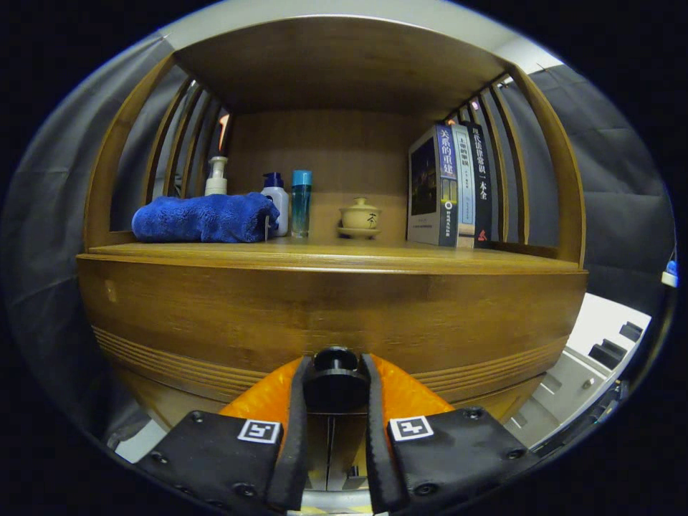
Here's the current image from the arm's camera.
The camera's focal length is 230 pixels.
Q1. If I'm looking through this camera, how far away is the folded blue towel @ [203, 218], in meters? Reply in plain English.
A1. The depth of the folded blue towel @ [203, 218] is 0.210 meters.

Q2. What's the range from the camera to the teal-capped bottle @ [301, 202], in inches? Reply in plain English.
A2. From the viewpoint of this photo, the teal-capped bottle @ [301, 202] is 16.6 inches away.

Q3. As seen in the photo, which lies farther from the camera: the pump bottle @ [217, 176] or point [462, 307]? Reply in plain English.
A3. Of the two, the pump bottle @ [217, 176] and point [462, 307], the farther is the pump bottle @ [217, 176].

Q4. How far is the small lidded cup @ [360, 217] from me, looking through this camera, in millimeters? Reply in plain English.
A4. The camera is separated from the small lidded cup @ [360, 217] by 422 millimeters.

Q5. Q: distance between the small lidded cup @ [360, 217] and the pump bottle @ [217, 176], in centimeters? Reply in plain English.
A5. Taking depth into account, the small lidded cup @ [360, 217] and the pump bottle @ [217, 176] are 29.8 centimeters apart.

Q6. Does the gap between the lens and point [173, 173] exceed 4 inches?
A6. yes

